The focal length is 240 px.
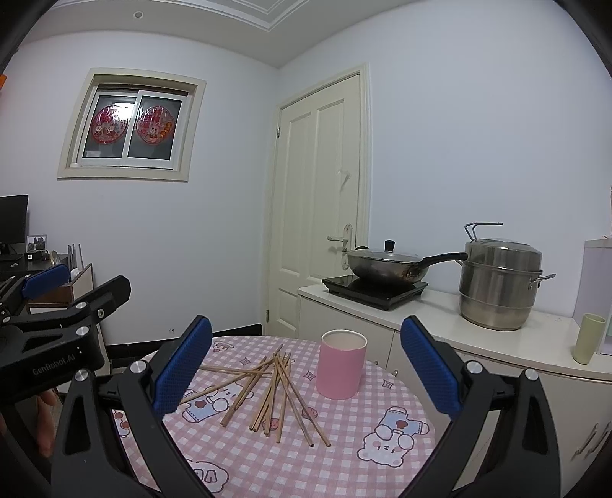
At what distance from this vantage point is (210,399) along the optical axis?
0.32 metres

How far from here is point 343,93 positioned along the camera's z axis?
127.9cm

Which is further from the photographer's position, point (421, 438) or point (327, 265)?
point (327, 265)

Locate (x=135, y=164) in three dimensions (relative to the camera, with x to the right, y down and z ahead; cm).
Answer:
(-121.7, -61.0, 129.3)

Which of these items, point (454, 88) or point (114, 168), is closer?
point (454, 88)

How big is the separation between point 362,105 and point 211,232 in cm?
135.3

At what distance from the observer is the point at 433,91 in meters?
0.85

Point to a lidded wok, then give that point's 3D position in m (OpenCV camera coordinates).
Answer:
(386, 264), at (0.255, 0.045, 0.718)

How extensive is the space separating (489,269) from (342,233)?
899 millimetres

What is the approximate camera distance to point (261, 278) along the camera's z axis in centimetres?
197.1

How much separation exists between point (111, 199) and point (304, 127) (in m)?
1.47

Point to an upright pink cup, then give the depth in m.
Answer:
[342,363], 0.350 m

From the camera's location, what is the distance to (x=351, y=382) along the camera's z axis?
35.7 cm

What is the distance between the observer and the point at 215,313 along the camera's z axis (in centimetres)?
174.8

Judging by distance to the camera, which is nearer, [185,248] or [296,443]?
[296,443]

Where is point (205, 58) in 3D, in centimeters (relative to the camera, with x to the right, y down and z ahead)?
(-83.4, -160.2, 136.4)

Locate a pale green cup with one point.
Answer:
(588, 343)

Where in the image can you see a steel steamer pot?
[497,283]

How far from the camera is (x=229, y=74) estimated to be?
5.034ft

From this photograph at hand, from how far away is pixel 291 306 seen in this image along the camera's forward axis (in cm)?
170.6

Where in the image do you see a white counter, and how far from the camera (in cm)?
(439, 325), 53.8 cm

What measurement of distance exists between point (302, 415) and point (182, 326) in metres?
1.60
